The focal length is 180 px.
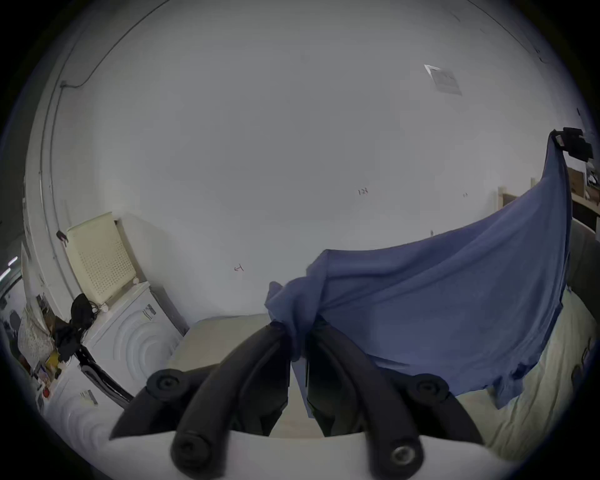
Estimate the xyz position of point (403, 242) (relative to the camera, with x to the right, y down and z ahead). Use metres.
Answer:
(0.502, 0.009, 0.769)

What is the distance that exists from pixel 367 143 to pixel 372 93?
245mm

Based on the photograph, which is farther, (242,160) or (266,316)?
(266,316)

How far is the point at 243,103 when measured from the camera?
57.9cm

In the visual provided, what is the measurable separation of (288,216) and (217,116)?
55.9 centimetres

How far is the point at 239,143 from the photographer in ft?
2.111

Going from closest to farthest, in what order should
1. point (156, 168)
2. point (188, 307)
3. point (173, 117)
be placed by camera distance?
1. point (173, 117)
2. point (156, 168)
3. point (188, 307)

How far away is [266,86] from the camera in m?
0.551

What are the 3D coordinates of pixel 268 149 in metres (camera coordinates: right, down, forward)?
(-0.129, -0.372, 0.652)

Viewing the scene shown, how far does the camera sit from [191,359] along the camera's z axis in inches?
23.94

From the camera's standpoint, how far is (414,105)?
542mm

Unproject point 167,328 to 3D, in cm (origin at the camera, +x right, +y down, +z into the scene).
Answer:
(-82.2, 54.6, 80.8)

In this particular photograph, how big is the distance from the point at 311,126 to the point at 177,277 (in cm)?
107.1

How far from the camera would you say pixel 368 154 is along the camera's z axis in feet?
2.119

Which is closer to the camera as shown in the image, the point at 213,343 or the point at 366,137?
the point at 366,137

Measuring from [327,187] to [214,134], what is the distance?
0.548 meters

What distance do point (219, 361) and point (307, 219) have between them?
73.1 cm

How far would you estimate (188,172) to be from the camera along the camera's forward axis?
0.683 meters

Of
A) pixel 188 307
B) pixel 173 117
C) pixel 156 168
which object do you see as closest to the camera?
pixel 173 117

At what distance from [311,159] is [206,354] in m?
0.979

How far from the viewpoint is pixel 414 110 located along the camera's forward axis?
553 millimetres

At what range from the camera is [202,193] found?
2.358ft
